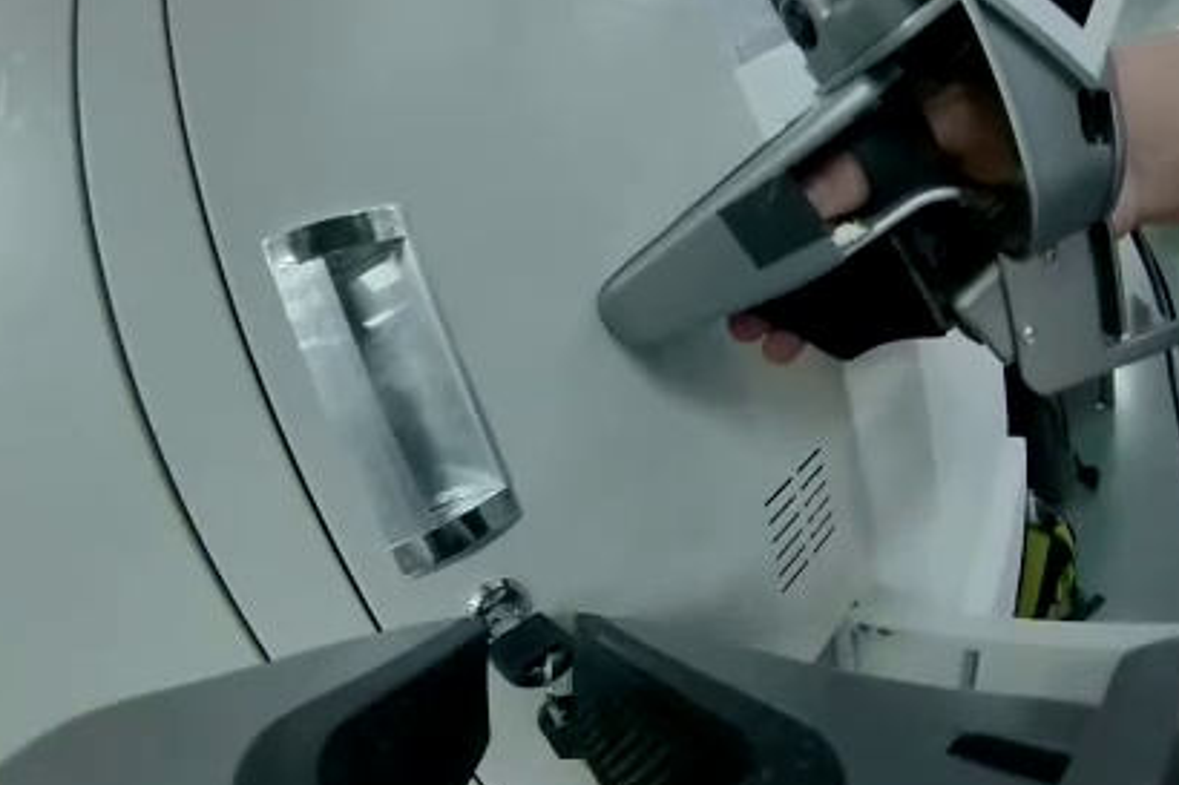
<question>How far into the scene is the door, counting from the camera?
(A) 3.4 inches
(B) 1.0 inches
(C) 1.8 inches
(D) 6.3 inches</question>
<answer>D</answer>
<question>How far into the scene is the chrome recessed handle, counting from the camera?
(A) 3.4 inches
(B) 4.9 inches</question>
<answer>B</answer>
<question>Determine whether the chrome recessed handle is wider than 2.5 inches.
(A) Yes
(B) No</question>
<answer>B</answer>
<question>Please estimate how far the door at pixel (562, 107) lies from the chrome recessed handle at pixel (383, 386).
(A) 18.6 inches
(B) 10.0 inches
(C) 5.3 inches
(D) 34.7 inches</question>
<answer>C</answer>
